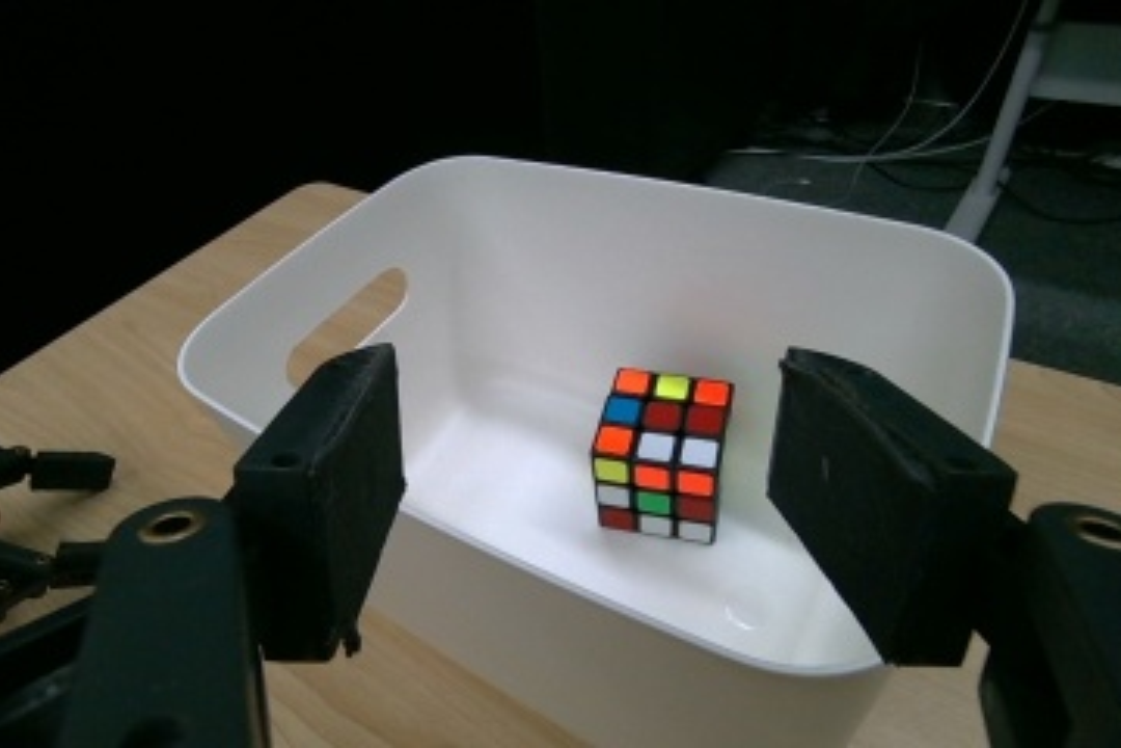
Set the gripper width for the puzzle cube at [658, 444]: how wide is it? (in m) About 0.055 meters
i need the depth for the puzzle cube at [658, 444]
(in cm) About 29.7 centimeters
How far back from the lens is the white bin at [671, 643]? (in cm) About 15.2 centimeters
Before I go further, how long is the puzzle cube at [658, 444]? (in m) About 0.078 meters
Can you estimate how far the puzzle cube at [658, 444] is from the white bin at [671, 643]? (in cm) About 15.1 centimeters
